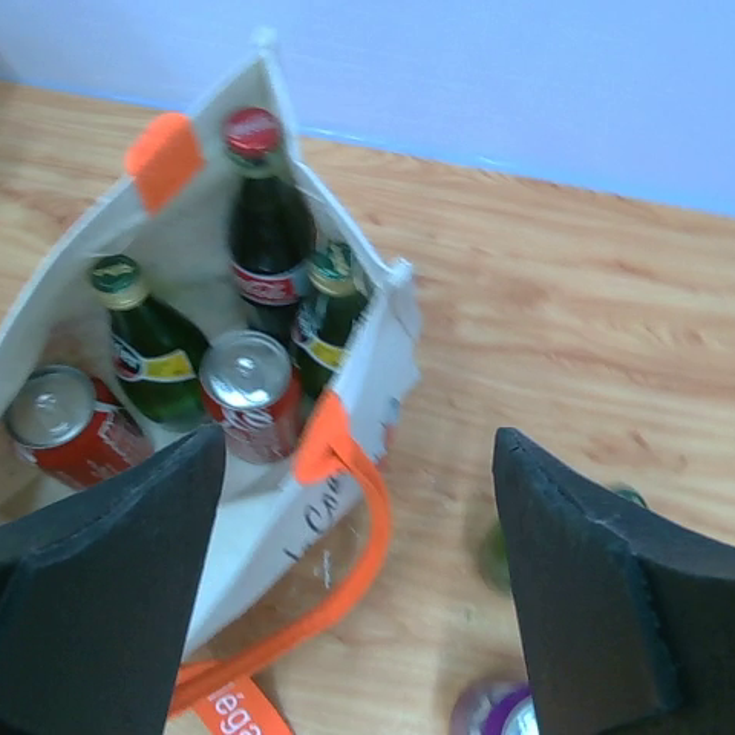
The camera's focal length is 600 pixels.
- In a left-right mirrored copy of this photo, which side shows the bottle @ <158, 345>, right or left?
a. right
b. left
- a. right
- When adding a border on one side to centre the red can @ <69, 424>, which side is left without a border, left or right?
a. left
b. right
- b. right
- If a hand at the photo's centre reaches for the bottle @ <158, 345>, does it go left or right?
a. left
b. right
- a. left
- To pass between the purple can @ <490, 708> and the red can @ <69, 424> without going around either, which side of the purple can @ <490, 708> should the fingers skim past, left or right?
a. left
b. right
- a. left
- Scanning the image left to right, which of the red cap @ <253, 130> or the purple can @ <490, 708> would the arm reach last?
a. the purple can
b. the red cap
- a. the purple can
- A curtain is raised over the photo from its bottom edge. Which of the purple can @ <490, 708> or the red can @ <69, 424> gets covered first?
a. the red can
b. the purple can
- b. the purple can
